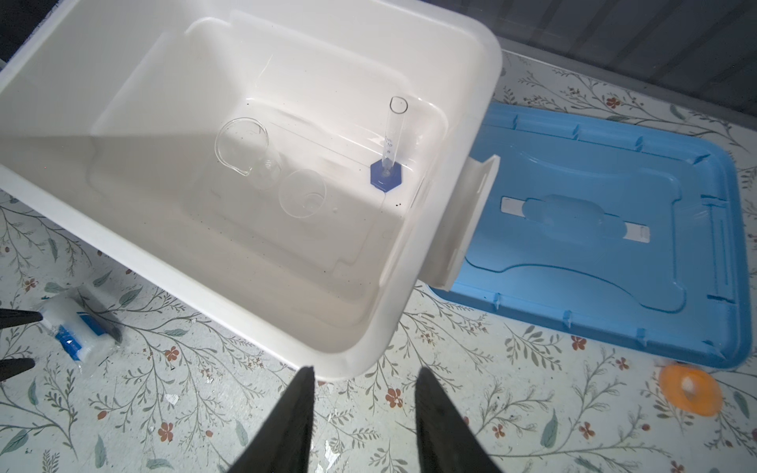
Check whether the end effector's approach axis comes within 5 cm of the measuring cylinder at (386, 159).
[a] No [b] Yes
b
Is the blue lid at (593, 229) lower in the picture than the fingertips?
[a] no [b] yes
a
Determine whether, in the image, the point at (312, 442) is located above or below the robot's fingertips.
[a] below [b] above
a
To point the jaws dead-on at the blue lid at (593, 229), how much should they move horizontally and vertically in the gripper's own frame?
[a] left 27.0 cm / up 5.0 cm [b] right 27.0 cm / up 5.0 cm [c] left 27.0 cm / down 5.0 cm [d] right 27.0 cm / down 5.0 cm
d
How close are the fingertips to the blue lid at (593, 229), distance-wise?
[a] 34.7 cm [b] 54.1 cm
a
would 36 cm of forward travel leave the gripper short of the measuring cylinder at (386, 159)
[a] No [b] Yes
a
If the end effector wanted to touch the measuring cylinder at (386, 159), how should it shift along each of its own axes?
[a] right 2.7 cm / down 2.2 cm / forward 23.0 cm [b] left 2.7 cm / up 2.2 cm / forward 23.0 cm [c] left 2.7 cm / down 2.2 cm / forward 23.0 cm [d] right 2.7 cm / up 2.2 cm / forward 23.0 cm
d
